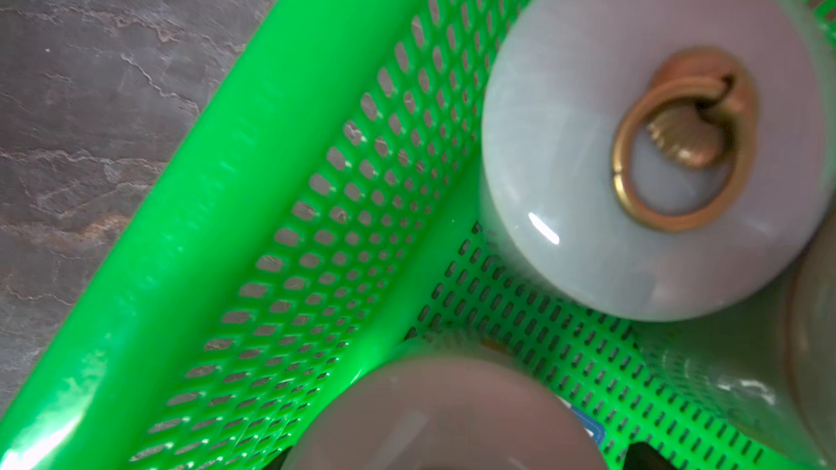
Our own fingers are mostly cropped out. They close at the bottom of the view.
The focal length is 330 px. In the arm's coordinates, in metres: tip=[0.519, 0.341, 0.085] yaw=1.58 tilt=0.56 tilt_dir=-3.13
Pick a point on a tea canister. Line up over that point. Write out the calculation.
Tea canister: pixel (440, 447)
Going straight down, the gripper lands at: (464, 466)
Gap right in the image ~ -0.005 m
Gap up in the image ~ 0.016 m
Image right, in the arm's axes = (cos(yaw), sin(yaw)) = (cos(1.58), sin(1.58)) = (-0.009, 1.000)
Image up, in the arm's axes = (-sin(yaw), cos(yaw)) = (-1.000, -0.009)
Move = gap right * image right + gap up * image up = -0.005 * (-0.009, 1.000) + 0.016 * (-1.000, -0.009) = (-0.016, -0.005) m
New position = tip + move = (0.519, 0.341) + (-0.016, -0.005) = (0.503, 0.336) m
Distance to move = sqrt((-0.016)**2 + (-0.005)**2) = 0.017 m
Lined up to begin with (within 0.02 m)? 0.017 < 0.02, so yes
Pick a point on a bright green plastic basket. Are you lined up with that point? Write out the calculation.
Bright green plastic basket: pixel (167, 254)
Going straight down, the gripper lands at: (464, 466)
Gap right in the image ~ -0.060 m
Gap up in the image ~ 0.052 m
Image right, in the arm's axes = (cos(yaw), sin(yaw)) = (cos(1.58), sin(1.58)) = (-0.009, 1.000)
Image up, in the arm's axes = (-sin(yaw), cos(yaw)) = (-1.000, -0.009)
Move = gap right * image right + gap up * image up = -0.060 * (-0.009, 1.000) + 0.052 * (-1.000, -0.009) = (-0.051, -0.060) m
New position = tip + move = (0.519, 0.341) + (-0.051, -0.060) = (0.468, 0.281) m
Distance to move = sqrt((-0.051)**2 + (-0.060)**2) = 0.079 m
Lined up (within 0.02 m)? 0.079 >= 0.02, so no
